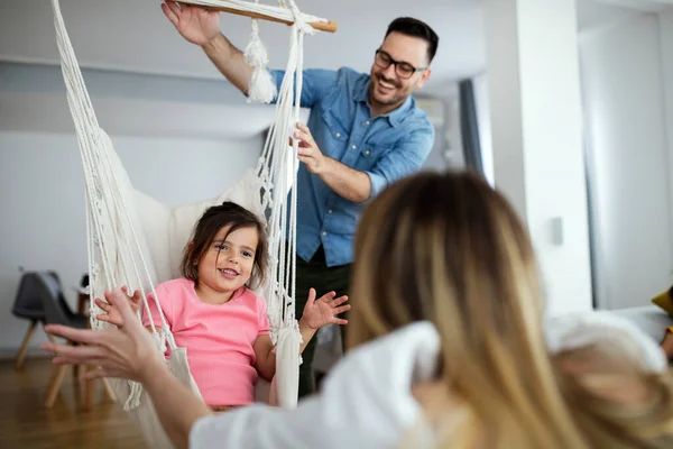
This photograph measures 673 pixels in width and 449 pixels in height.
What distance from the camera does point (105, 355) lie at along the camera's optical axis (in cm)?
87

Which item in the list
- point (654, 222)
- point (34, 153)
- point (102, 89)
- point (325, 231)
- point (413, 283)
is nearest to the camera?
point (413, 283)

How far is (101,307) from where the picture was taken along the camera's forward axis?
1.20 m

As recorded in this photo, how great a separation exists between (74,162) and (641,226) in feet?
14.6

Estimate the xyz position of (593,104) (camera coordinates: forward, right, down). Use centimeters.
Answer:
(330, 140, -65)

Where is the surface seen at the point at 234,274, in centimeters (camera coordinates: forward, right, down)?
(150, -25, 12)

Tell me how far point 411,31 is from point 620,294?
2125 mm

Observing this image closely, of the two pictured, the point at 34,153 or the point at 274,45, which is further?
the point at 34,153

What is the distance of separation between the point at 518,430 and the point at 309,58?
354cm

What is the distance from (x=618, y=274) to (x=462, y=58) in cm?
167

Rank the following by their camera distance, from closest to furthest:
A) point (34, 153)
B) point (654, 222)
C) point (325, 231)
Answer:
point (325, 231)
point (654, 222)
point (34, 153)

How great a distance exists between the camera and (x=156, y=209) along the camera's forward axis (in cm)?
171

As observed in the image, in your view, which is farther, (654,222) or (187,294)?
(654,222)

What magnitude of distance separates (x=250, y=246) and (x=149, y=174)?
4.18m

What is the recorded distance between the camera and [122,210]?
4.39 feet

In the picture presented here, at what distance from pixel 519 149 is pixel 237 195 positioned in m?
1.29

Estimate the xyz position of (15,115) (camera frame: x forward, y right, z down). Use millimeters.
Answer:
(4434, -2353, -801)

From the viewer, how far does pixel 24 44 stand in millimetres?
3490

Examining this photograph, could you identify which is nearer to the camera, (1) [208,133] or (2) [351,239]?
(2) [351,239]

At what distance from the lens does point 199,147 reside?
222 inches

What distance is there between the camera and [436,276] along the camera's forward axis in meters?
0.58

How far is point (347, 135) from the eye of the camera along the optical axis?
1.84 m

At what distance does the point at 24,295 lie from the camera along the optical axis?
445cm
